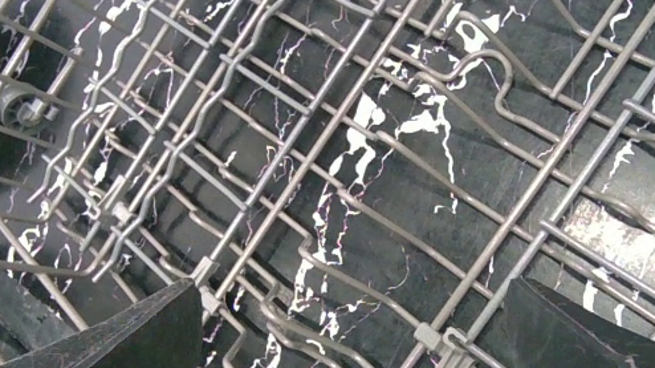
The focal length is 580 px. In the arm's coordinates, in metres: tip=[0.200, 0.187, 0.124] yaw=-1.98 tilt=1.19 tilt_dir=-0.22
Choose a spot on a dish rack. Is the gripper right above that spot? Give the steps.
Dish rack: pixel (129, 185)
Spot straight below the gripper: (469, 320)
Gap right in the image: about -0.202 m
Gap up in the image: about 0.090 m
Image right, in the arm's axes = (cos(yaw), sin(yaw)) = (cos(-1.98), sin(-1.98)) = (-0.398, -0.917)
Image up, in the arm's axes = (-sin(yaw), cos(yaw)) = (0.917, -0.398)
Move = gap right * image right + gap up * image up = -0.202 * (-0.398, -0.917) + 0.090 * (0.917, -0.398) = (0.163, 0.149) m
Goal = tip + move = (0.200, 0.187) + (0.163, 0.149) = (0.363, 0.336) m
Length of the move = sqrt(0.163^2 + 0.149^2) = 0.221 m
Lined up (within 0.02 m)? 0.221 >= 0.02, so no
